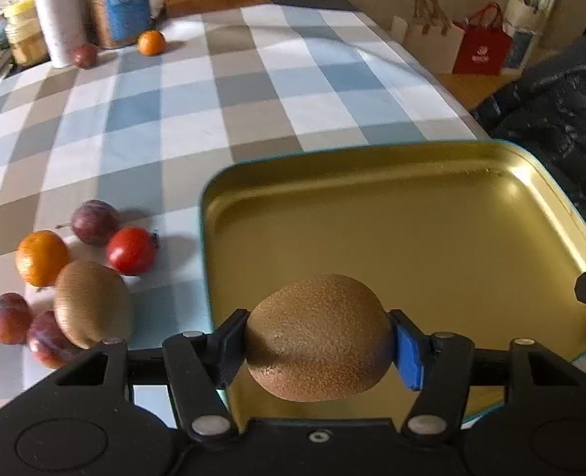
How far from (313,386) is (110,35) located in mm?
548

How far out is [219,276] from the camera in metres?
0.25

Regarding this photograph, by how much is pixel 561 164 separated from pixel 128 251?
737 mm

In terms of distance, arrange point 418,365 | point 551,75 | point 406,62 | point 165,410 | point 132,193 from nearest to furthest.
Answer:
point 418,365 → point 165,410 → point 132,193 → point 406,62 → point 551,75

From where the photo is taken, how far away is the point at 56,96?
0.39m

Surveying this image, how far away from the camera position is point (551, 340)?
0.23 m

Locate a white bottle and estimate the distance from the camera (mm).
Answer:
[54, 14], 366 mm

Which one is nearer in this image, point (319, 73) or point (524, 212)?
point (524, 212)

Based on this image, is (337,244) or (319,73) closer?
(337,244)

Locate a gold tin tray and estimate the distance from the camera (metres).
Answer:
(416, 216), 0.288 metres

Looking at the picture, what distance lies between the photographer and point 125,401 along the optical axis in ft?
0.21

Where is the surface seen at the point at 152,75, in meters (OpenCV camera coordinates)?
(-0.181, -0.203, 0.408)

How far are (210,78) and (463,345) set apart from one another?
1.331ft

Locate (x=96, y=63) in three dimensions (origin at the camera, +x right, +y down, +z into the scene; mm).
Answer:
(-290, -249, 435)

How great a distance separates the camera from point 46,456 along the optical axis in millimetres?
45

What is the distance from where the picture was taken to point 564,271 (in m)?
0.26

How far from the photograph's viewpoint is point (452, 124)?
36.8 cm

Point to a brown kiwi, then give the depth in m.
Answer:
[318,336], 0.119 m

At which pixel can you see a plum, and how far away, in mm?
[85,54], 407 mm

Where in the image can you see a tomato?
[131,250]

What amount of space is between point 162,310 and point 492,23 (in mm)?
2334

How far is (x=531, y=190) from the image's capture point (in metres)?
0.31
